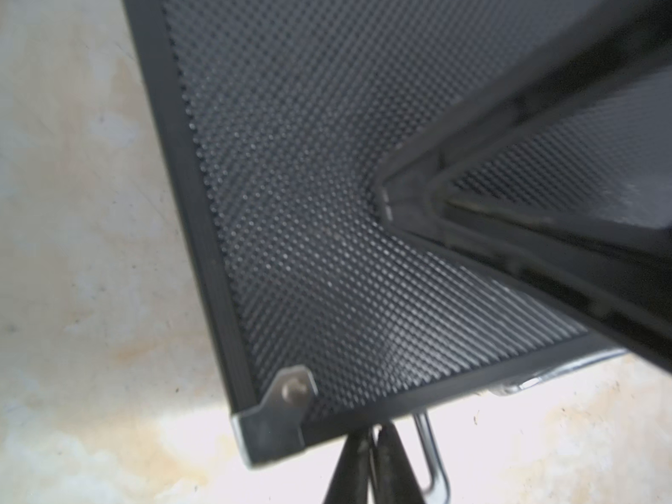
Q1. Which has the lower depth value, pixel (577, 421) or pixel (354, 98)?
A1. Pixel (354, 98).

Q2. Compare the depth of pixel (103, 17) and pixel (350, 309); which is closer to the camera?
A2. Pixel (350, 309).

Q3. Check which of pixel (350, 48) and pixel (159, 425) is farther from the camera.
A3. Pixel (159, 425).

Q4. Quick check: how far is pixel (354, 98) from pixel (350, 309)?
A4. 5.2 cm.

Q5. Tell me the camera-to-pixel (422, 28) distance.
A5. 8.2 cm.

